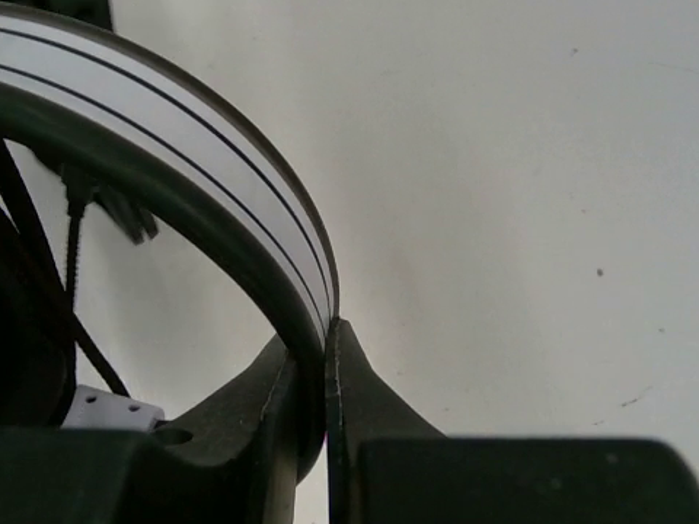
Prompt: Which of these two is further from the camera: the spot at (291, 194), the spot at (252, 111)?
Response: The spot at (252, 111).

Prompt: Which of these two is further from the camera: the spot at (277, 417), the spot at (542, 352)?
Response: The spot at (542, 352).

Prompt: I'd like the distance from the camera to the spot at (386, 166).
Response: 481mm.

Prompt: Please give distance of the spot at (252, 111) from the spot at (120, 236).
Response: 146mm.

